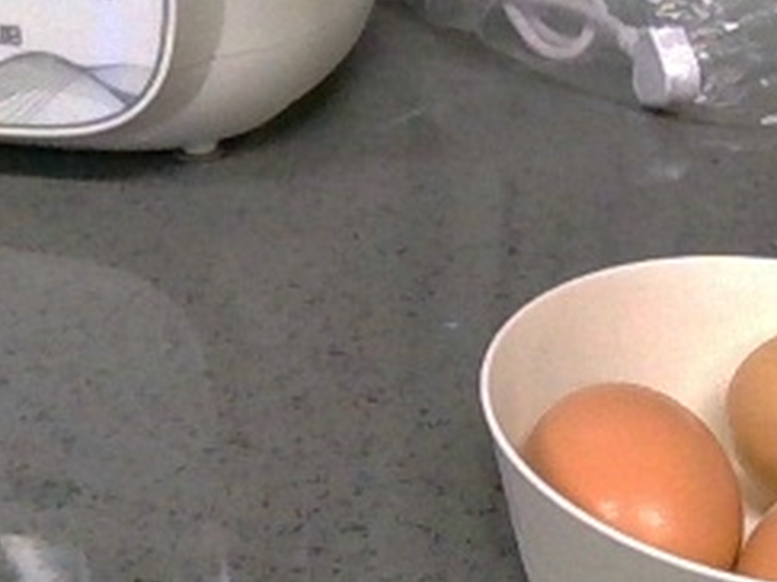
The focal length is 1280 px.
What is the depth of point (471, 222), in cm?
42.5
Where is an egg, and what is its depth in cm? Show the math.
Position in the image: (615, 449)
Edge pixels: (547, 409), (743, 518)
Apparent size = √((743 − 547)² + (518 − 409)²) = 224 px
Actual size ≈ 4.3 cm
Distance = focal length × actual size ÷ apparent size = 1280 × 4.3 ÷ 224 = 24.6 cm
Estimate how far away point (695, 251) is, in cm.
40.9
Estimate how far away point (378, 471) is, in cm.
29.9
